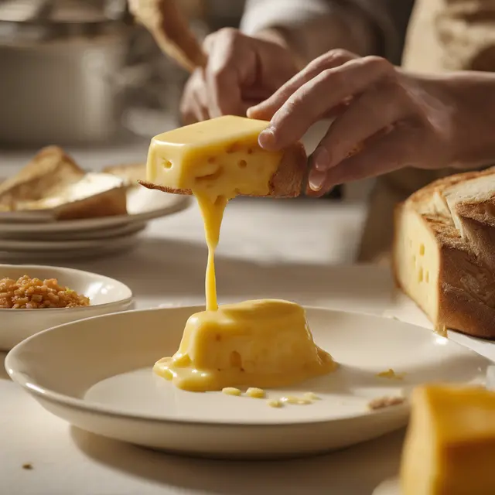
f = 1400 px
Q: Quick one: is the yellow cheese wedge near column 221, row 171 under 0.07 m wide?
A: No.
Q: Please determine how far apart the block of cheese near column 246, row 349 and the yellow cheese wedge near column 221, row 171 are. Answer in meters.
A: Estimated: 0.109 m.
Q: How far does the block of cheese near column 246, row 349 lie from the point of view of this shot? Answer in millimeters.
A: About 772 mm.
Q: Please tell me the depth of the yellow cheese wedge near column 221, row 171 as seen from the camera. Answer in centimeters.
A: I'd say 81.2 cm.
